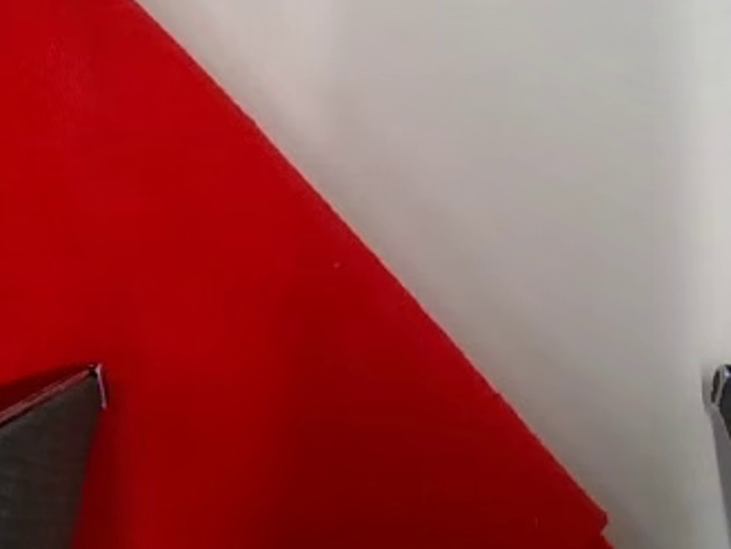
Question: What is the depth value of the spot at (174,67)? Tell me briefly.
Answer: Roughly 0.115 metres.

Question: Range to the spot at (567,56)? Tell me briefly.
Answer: That's 0.116 metres.

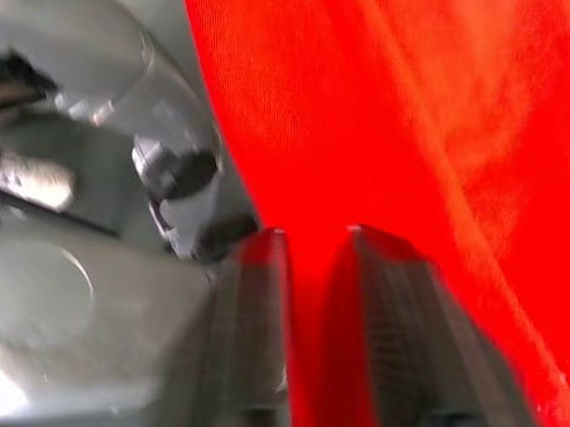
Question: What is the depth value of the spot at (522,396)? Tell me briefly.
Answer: Roughly 0.065 metres.

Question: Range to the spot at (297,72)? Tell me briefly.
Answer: That's 0.114 metres.

